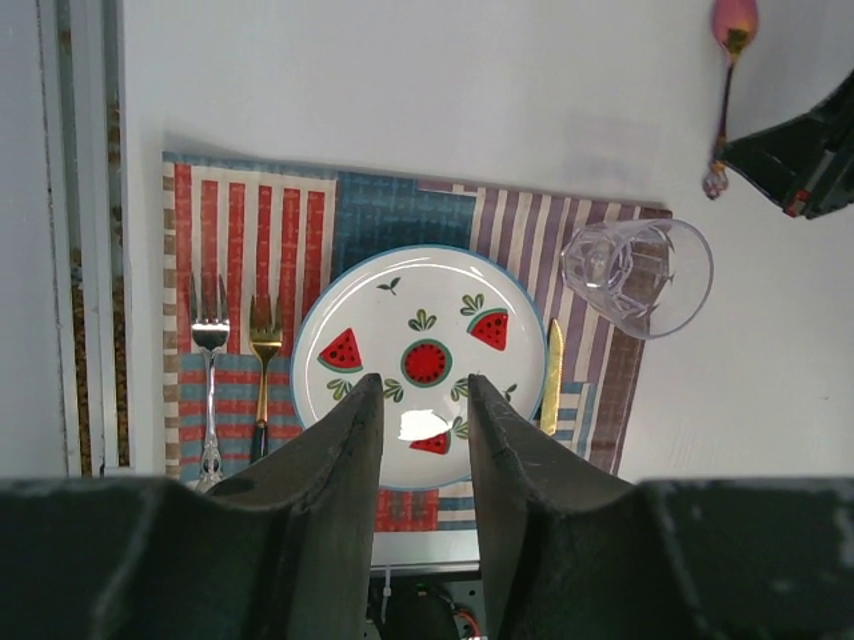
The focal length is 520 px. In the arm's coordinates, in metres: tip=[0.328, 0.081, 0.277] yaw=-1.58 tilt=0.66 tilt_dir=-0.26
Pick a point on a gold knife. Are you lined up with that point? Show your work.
Gold knife: at (555, 336)
Where the gripper would land if lowered straight down: (366, 269)
Offset right in the image ~ 0.162 m
Offset up in the image ~ -0.067 m
Image right, in the arm's axes = (cos(yaw), sin(yaw)) = (cos(-1.58), sin(-1.58)) = (-0.009, -1.000)
Image up, in the arm's axes = (-sin(yaw), cos(yaw)) = (1.000, -0.009)
Move = offset right * image right + offset up * image up = 0.162 * (-0.009, -1.000) + (-0.067) * (1.000, -0.009) = (-0.068, -0.161) m
Goal = tip + move = (0.328, 0.081) + (-0.068, -0.161) = (0.260, -0.080) m
Distance to move = sqrt((-0.068)**2 + (-0.161)**2) = 0.175 m
Lined up (within 0.02 m)? 0.175 >= 0.02, so no
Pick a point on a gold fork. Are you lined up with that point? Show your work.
Gold fork: at (264, 327)
Where the gripper would land if lowered straight down: (366, 269)
Offset right in the image ~ -0.076 m
Offset up in the image ~ -0.043 m
Image right, in the arm's axes = (cos(yaw), sin(yaw)) = (cos(-1.58), sin(-1.58)) = (-0.009, -1.000)
Image up, in the arm's axes = (-sin(yaw), cos(yaw)) = (1.000, -0.009)
Move = offset right * image right + offset up * image up = -0.076 * (-0.009, -1.000) + (-0.043) * (1.000, -0.009) = (-0.042, 0.076) m
Goal = tip + move = (0.328, 0.081) + (-0.042, 0.076) = (0.286, 0.157) m
Distance to move = sqrt((-0.042)**2 + 0.076**2) = 0.087 m
Lined up (within 0.02 m)? 0.087 >= 0.02, so no
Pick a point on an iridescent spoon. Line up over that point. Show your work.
Iridescent spoon: at (737, 30)
Where the gripper would land if lowered straight down: (366, 269)
Offset right in the image ~ 0.294 m
Offset up in the image ~ 0.178 m
Image right, in the arm's axes = (cos(yaw), sin(yaw)) = (cos(-1.58), sin(-1.58)) = (-0.009, -1.000)
Image up, in the arm's axes = (-sin(yaw), cos(yaw)) = (1.000, -0.009)
Move = offset right * image right + offset up * image up = 0.294 * (-0.009, -1.000) + 0.178 * (1.000, -0.009) = (0.175, -0.296) m
Goal = tip + move = (0.328, 0.081) + (0.175, -0.296) = (0.503, -0.215) m
Distance to move = sqrt(0.175**2 + (-0.296)**2) = 0.344 m
Lined up before the move (within 0.02 m)? 0.344 >= 0.02, so no
